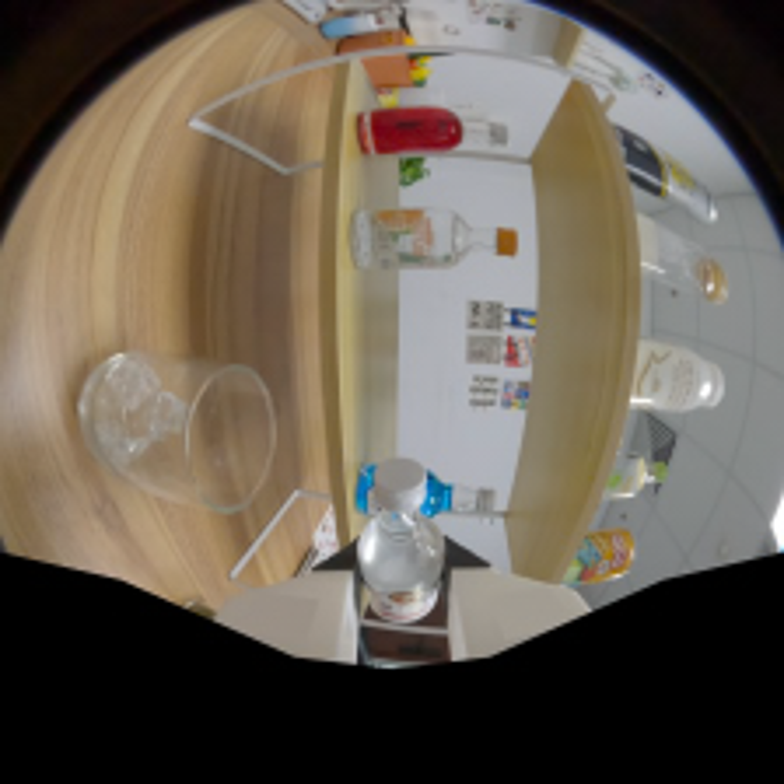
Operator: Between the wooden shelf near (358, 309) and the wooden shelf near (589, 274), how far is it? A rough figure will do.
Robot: It's about 16 cm.
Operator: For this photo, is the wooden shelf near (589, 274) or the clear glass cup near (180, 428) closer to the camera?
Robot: The clear glass cup.
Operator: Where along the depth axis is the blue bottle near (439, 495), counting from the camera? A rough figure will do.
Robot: The camera is 21 cm from the blue bottle near (439, 495).
